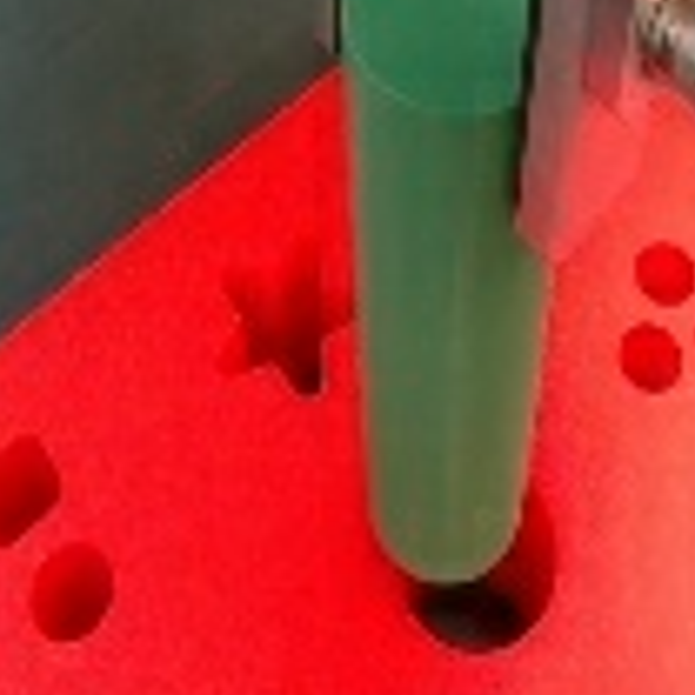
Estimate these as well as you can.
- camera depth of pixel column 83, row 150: 11.7 in
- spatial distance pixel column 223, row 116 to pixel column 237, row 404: 3.5 in
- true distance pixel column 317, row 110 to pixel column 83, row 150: 2.6 in
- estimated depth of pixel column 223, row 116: 12.3 in
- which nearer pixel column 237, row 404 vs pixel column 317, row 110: pixel column 237, row 404
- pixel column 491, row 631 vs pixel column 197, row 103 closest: pixel column 491, row 631
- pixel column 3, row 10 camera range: 11.2 in
